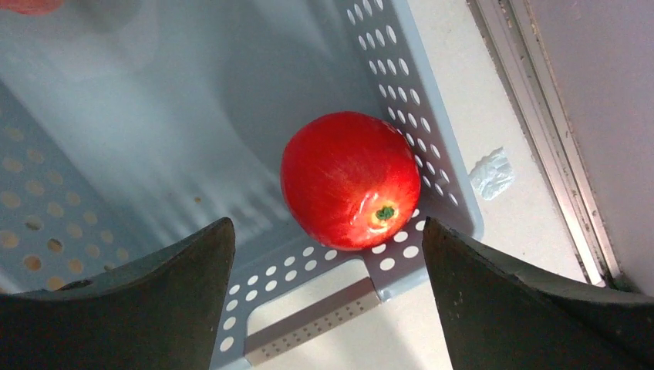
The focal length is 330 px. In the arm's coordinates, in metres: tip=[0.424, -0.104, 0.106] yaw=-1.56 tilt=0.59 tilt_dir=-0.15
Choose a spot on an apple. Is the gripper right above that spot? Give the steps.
Apple: pixel (351, 181)
Where the gripper would land: (324, 206)
Gap right in the image ~ 0.013 m
Gap up in the image ~ 0.013 m
Image right, in the arm's axes = (cos(yaw), sin(yaw)) = (cos(-1.56), sin(-1.56)) = (0.011, -1.000)
Image up, in the arm's axes = (-sin(yaw), cos(yaw)) = (1.000, 0.011)
Move = gap right * image right + gap up * image up = 0.013 * (0.011, -1.000) + 0.013 * (1.000, 0.011) = (0.013, -0.013) m
Target = tip + move = (0.424, -0.104) + (0.013, -0.013) = (0.437, -0.117) m
Length of the move = sqrt(0.013**2 + (-0.013)**2) = 0.018 m
Lined up (within 0.02 m)? 0.018 < 0.02, so yes
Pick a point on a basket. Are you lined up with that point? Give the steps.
Basket: pixel (432, 123)
Where the gripper would land: (324, 206)
Gap right in the image ~ 0.049 m
Gap up in the image ~ 0.042 m
Image right, in the arm's axes = (cos(yaw), sin(yaw)) = (cos(-1.56), sin(-1.56)) = (0.011, -1.000)
Image up, in the arm's axes = (-sin(yaw), cos(yaw)) = (1.000, 0.011)
Move = gap right * image right + gap up * image up = 0.049 * (0.011, -1.000) + 0.042 * (1.000, 0.011) = (0.043, -0.049) m
Target = tip + move = (0.424, -0.104) + (0.043, -0.049) = (0.467, -0.153) m
Length of the move = sqrt(0.043**2 + (-0.049)**2) = 0.065 m
Lined up (within 0.02 m)? 0.065 >= 0.02, so no
